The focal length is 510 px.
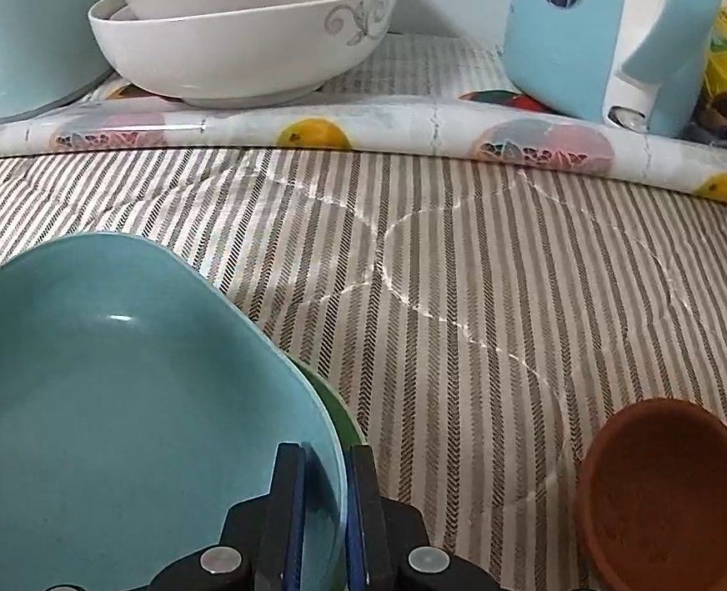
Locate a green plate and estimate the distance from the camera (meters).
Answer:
(326,428), 0.107 meters

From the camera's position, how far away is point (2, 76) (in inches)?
10.87

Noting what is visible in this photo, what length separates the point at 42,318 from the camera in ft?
0.479

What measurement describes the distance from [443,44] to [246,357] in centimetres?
34.2

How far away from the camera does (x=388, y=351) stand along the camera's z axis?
0.192 m

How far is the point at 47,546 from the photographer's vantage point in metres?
0.116

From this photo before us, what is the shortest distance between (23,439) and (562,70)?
331mm

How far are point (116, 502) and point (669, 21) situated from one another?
29.6 cm

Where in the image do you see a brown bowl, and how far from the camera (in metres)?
(668, 503), 0.143 metres

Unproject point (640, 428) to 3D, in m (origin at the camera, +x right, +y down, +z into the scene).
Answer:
(0.091, 0.041, 0.145)

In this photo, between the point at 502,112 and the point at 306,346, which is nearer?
the point at 306,346

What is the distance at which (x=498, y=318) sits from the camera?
0.204 m

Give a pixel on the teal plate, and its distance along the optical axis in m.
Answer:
(80,428), 0.136 m

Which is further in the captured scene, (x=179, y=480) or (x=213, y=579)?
(x=179, y=480)

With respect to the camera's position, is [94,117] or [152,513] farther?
[94,117]

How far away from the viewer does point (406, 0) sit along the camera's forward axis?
37.6 cm

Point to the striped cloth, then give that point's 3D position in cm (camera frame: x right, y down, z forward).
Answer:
(480, 295), at (4.9, 0.0, 21.0)

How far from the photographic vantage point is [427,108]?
257mm

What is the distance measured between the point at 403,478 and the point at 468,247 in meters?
0.111

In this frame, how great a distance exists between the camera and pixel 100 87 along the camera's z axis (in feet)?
1.083

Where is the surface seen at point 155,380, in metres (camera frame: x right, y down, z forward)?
(-0.062, 0.025, 0.143)
